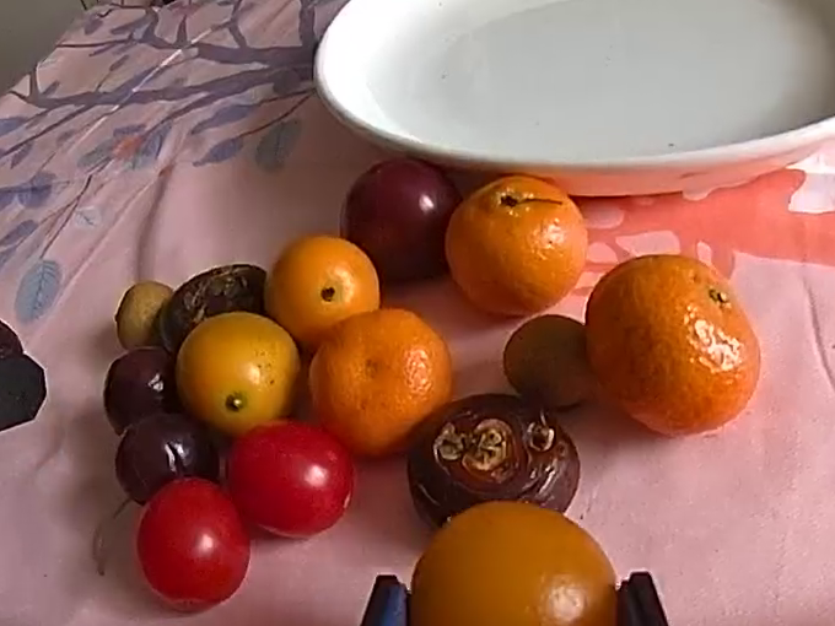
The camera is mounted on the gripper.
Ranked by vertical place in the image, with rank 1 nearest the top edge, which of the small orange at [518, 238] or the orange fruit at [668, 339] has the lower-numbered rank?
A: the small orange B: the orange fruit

A

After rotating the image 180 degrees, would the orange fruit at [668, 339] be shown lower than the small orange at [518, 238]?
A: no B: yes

A

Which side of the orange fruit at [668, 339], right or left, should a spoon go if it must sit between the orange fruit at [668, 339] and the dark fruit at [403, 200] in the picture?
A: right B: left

B

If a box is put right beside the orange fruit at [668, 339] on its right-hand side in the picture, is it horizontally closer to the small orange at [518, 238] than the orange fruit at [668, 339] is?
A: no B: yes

A

